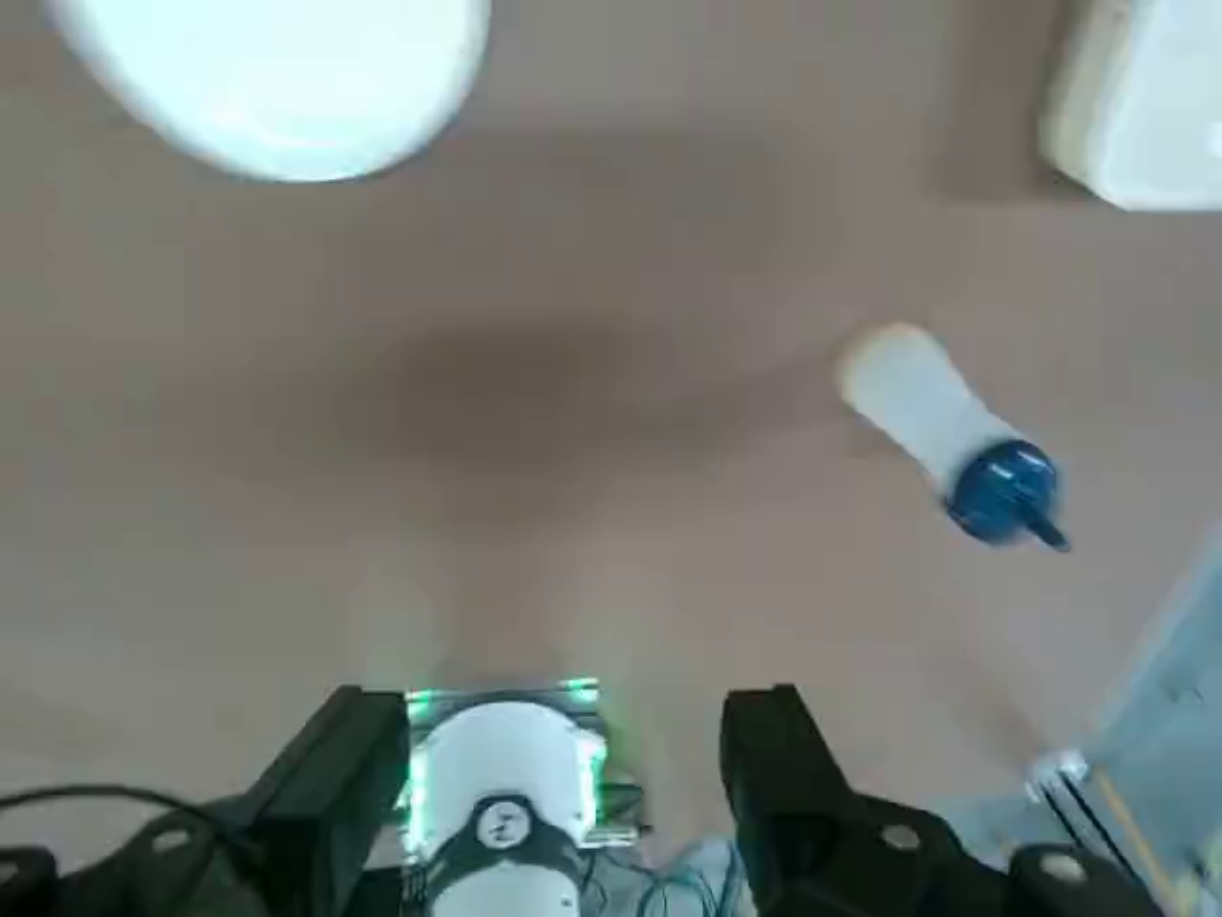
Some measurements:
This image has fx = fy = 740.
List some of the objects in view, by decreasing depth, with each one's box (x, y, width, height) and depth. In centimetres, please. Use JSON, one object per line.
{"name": "white plastic container", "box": [1041, 0, 181, 210], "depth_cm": 39.3}
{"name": "white bottle with blue cap", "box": [838, 323, 231, 227], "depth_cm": 38.9}
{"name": "white plastic container", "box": [50, 0, 441, 181], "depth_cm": 37.5}

